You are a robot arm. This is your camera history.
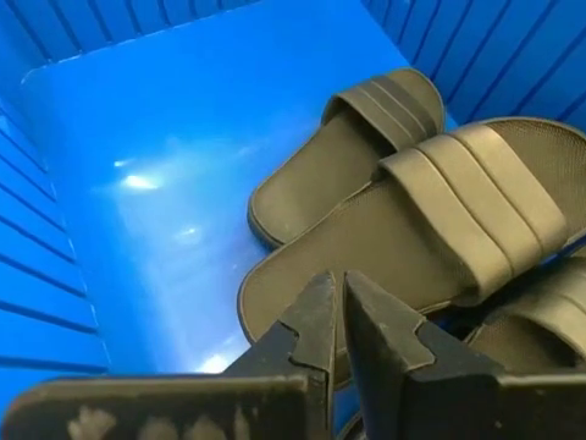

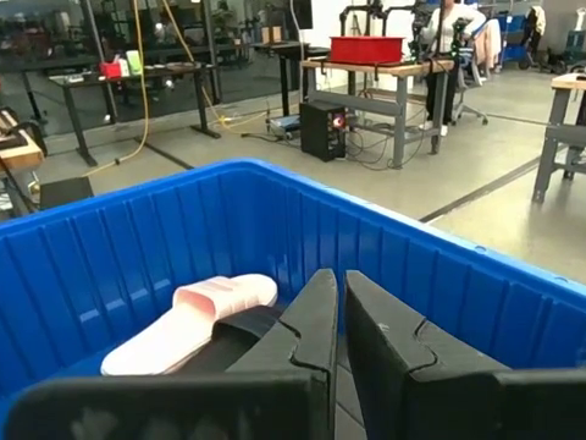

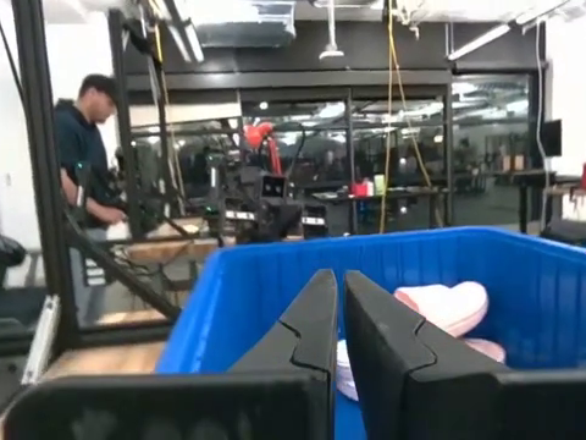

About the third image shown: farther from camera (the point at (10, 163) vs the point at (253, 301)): The point at (10, 163).
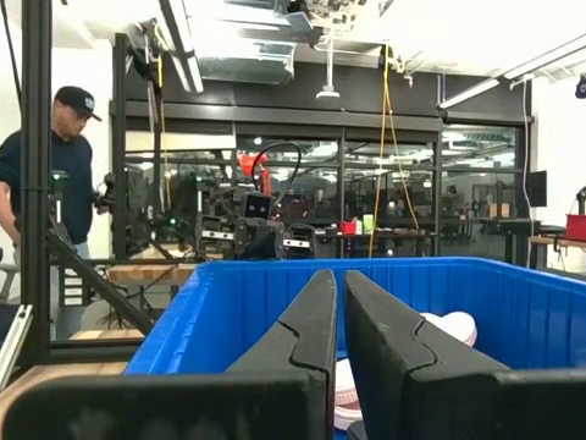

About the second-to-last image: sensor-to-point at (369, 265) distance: 22.9 inches.
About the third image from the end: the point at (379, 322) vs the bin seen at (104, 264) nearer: The point at (379, 322).
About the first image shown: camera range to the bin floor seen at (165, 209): 14.3 inches.
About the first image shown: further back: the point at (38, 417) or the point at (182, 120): The point at (182, 120).
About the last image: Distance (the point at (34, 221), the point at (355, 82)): 207.4 inches.
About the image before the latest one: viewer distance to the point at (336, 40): 205.7 inches.
